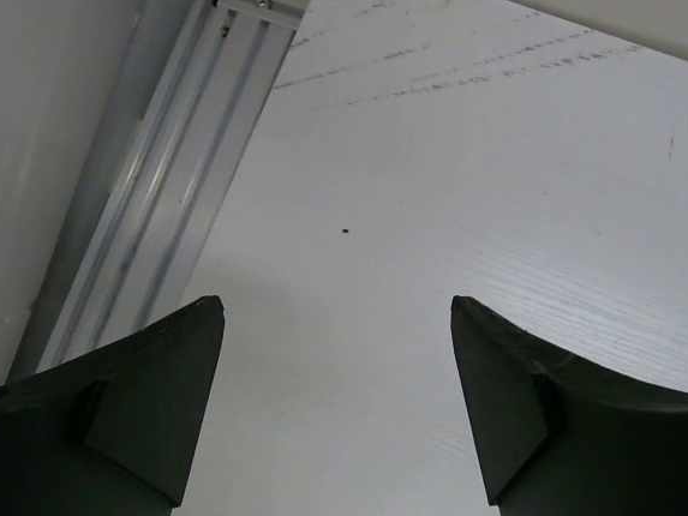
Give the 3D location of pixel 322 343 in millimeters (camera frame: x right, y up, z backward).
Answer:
(-15, -62, -340)

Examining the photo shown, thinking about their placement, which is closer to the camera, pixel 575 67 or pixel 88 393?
pixel 88 393

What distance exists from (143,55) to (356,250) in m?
0.289

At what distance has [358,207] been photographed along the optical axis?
0.348m

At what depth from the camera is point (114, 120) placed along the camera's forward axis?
43.4 cm

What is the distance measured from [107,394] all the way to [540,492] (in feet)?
0.251

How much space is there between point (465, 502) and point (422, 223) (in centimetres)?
19.7

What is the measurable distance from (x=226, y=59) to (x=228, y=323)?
0.704ft

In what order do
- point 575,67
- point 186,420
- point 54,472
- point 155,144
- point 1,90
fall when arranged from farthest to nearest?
point 155,144, point 575,67, point 1,90, point 186,420, point 54,472

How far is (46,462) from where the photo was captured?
6.6 centimetres

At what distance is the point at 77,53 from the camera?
1.209 feet

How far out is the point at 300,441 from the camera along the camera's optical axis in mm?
335

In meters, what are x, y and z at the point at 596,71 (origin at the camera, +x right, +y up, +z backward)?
(0.188, 0.139, -0.343)

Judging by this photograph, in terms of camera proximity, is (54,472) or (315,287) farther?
(315,287)

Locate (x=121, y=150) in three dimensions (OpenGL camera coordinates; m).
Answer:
(-0.201, 0.097, -0.425)

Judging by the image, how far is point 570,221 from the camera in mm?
335

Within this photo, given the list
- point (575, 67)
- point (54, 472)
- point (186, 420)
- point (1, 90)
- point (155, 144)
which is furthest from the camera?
point (155, 144)

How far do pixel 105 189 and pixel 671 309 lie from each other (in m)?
0.465

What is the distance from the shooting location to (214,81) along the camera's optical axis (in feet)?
1.257

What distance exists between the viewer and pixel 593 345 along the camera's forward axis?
0.326m

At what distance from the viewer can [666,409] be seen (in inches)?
2.02

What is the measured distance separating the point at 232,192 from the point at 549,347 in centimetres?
29.6

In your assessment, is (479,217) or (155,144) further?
(155,144)
